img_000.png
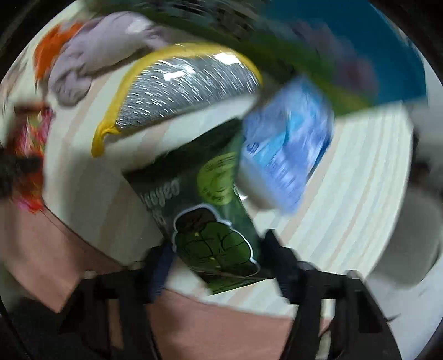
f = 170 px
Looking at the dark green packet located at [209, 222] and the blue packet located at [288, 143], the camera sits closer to the dark green packet.
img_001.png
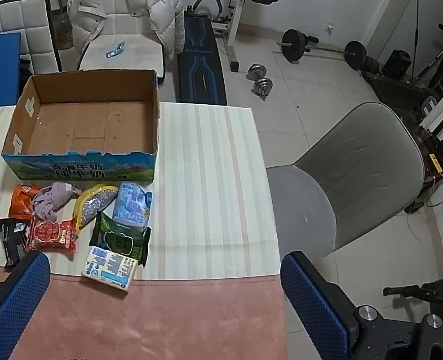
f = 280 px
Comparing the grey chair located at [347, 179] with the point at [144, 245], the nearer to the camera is the point at [144, 245].
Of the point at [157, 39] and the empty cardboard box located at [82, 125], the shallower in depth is the empty cardboard box located at [82, 125].
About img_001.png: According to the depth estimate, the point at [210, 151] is 26.0 inches from the camera.
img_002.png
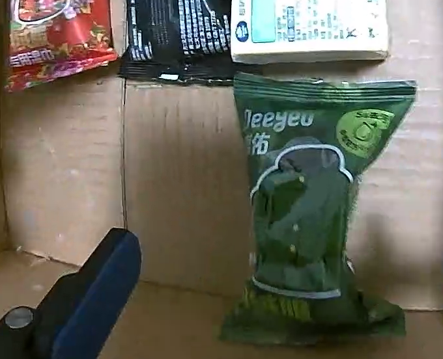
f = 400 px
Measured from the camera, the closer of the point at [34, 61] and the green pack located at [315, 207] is the green pack located at [315, 207].
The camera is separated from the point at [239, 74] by 7.0 inches.
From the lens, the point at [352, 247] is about 7.5 inches away.
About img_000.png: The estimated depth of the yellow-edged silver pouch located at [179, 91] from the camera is 3.7 inches.
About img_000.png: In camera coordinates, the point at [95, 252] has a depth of 5.0 inches.
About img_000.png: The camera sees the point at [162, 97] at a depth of 3.6 inches.
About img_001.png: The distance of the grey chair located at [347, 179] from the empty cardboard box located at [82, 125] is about 33.6 inches.
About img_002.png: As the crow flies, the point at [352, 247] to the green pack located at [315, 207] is 2.0 inches.
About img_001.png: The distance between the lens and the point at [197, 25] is 69.2 inches.
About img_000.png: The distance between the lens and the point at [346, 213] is 6.3 inches.
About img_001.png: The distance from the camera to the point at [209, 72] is 64.2 inches.
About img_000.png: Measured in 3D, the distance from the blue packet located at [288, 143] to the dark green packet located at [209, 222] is 2.8 inches.
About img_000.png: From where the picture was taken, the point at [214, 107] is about 5.0 inches away.
